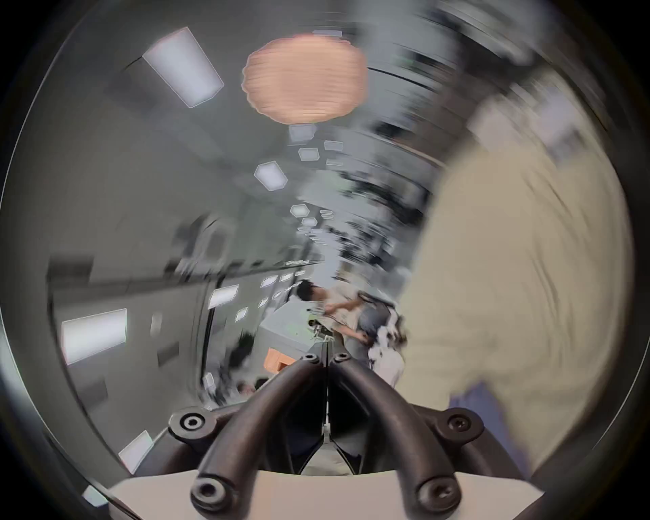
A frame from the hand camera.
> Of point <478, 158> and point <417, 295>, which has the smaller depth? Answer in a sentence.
I'd say point <478, 158>.
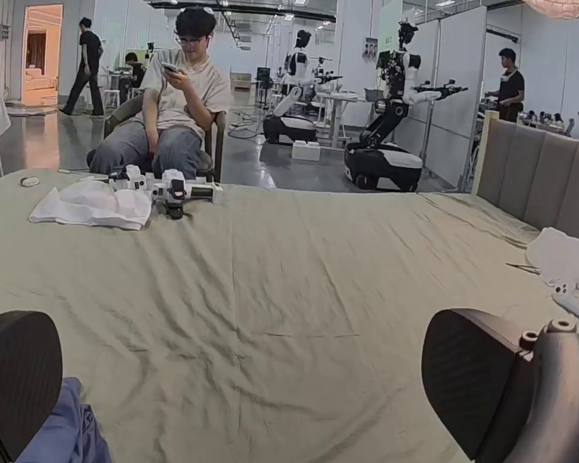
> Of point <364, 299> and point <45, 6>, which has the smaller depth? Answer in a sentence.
I'd say point <364, 299>.
